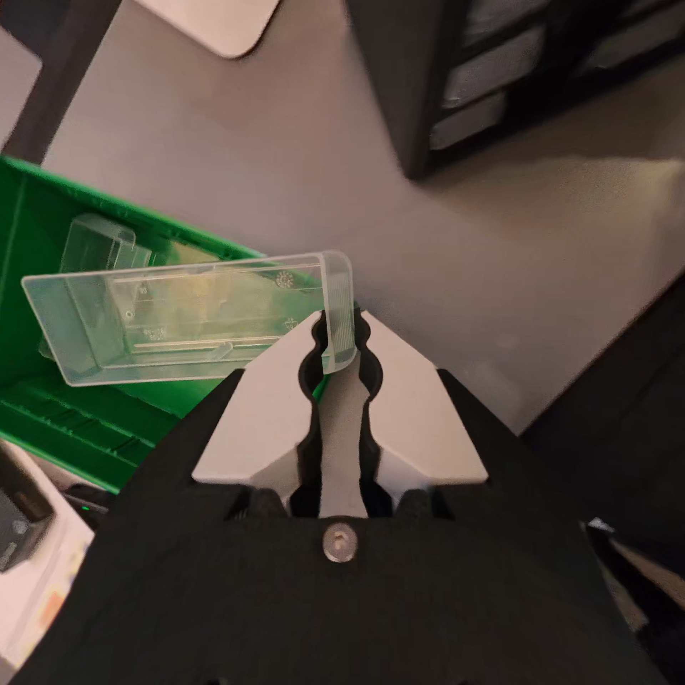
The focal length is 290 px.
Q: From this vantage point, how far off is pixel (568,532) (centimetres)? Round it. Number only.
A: 5
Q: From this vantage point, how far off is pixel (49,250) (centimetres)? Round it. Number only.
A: 27
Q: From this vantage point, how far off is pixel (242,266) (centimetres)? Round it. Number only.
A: 15
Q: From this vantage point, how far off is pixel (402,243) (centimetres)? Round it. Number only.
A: 28
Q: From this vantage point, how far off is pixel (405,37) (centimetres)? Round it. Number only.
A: 15
